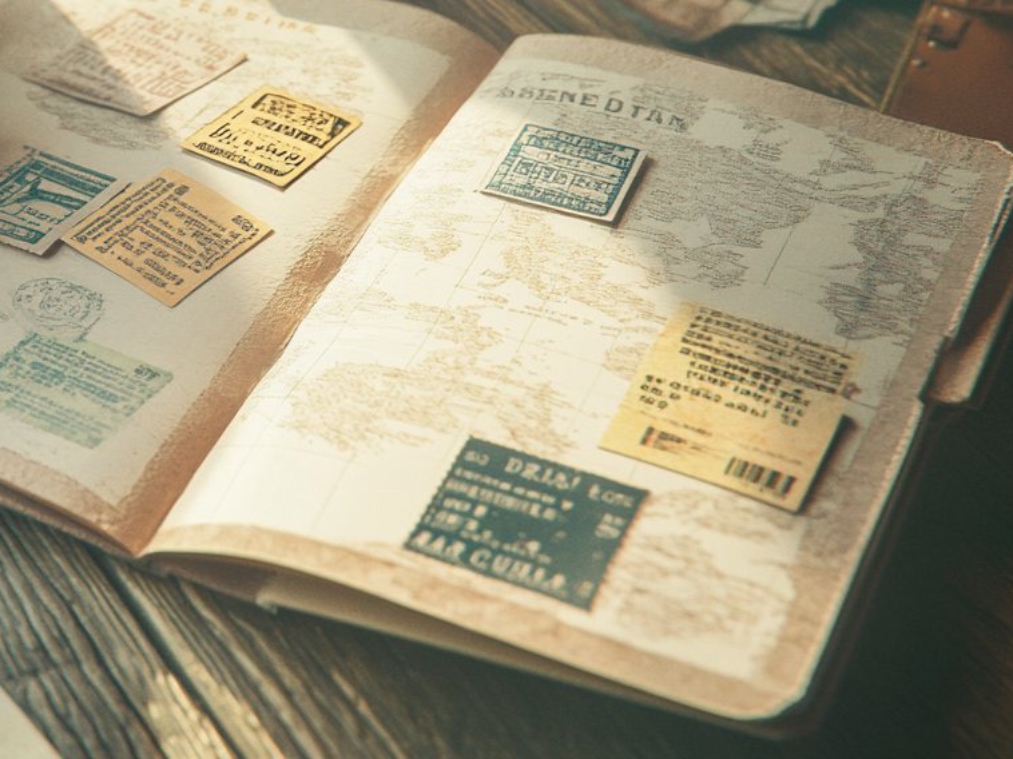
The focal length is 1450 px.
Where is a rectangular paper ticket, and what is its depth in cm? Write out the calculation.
Position in the image: (735, 405)
Endpoints: (624, 397), (842, 413)
Span in the image = sqrt((842 - 624)**2 + (413 - 397)**2) = 219 px
Physical span ~ 4.2 cm
Depth = focal length * physical span / span in the image = 1450 * 4.2 / 219 = 27.8 cm
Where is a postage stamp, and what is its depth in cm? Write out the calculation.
Position in the image: (527, 521)
Endpoints: (428, 504), (622, 537)
Span in the image = sqrt((622 - 428)**2 + (537 - 504)**2) = 197 px
Physical span ~ 3.6 cm
Depth = focal length * physical span / span in the image = 1450 * 3.6 / 197 = 26.5 cm
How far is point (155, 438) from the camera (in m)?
0.290
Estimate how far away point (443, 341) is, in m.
0.295
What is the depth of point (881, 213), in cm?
31.2
